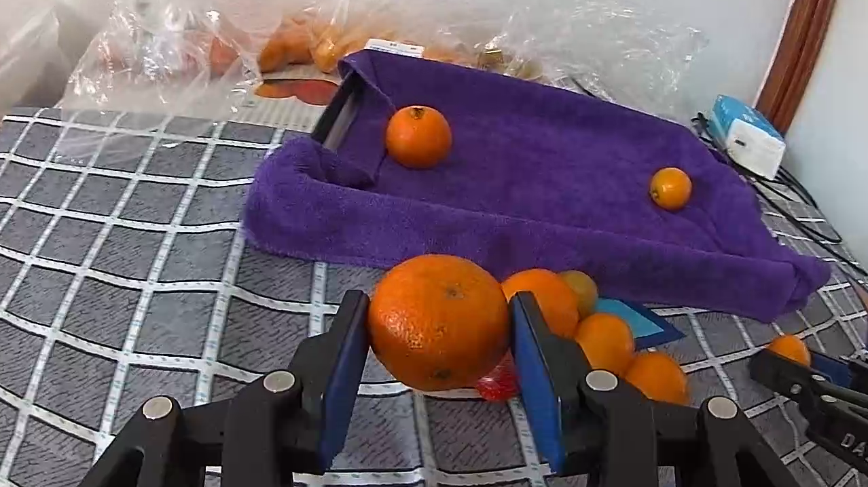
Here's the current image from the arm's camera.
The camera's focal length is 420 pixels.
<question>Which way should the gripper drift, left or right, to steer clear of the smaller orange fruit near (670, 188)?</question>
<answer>left</answer>
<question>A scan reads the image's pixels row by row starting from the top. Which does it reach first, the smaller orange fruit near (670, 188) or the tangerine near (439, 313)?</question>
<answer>the smaller orange fruit</answer>
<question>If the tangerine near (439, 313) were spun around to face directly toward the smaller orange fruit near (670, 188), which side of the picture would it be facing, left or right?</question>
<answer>right</answer>
